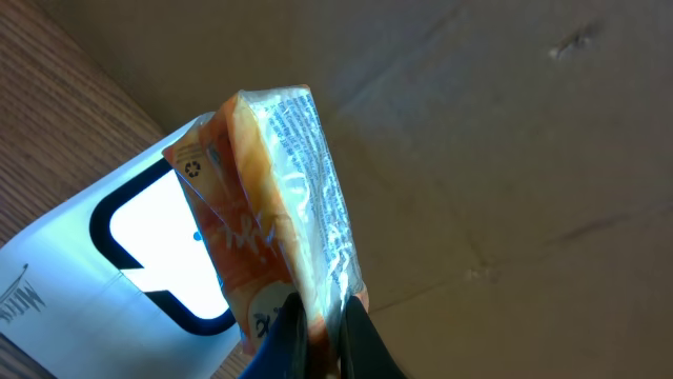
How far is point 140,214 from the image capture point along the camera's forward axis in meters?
0.137

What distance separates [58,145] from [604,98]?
0.952 ft

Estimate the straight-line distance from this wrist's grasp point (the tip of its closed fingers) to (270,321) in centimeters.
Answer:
1.8

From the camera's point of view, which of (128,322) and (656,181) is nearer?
(128,322)

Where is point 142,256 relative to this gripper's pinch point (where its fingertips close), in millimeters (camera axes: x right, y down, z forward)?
(-74, -8, 37)

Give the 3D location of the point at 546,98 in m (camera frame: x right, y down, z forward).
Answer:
(0.109, -0.046, 0.173)

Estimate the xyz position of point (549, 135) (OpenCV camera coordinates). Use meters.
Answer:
(0.115, -0.028, 0.181)

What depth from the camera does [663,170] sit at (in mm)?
172

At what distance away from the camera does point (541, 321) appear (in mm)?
244

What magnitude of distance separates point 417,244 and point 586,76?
0.456ft

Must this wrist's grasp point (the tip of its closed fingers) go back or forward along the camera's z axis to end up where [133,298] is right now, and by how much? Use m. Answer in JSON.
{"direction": "forward", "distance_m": 0.032}

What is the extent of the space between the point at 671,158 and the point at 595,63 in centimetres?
6.3

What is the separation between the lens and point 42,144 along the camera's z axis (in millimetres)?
187

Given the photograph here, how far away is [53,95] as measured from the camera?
20.3cm

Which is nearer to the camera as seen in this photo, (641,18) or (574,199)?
(641,18)

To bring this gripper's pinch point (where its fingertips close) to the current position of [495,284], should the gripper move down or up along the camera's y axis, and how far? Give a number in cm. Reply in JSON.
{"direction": "down", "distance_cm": 3.3}

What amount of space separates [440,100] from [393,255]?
120 mm

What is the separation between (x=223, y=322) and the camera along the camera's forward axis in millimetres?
143

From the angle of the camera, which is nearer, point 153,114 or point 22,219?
point 22,219

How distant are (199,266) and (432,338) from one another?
0.731 ft

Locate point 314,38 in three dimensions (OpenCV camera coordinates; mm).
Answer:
(-11, -86, 195)

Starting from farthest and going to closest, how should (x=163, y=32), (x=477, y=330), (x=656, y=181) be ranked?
(x=477, y=330)
(x=163, y=32)
(x=656, y=181)

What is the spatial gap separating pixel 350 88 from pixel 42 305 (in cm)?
17.6

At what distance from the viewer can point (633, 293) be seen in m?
0.211

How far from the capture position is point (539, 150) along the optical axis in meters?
0.186

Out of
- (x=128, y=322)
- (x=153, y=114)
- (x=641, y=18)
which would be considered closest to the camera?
(x=128, y=322)

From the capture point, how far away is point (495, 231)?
21.9cm
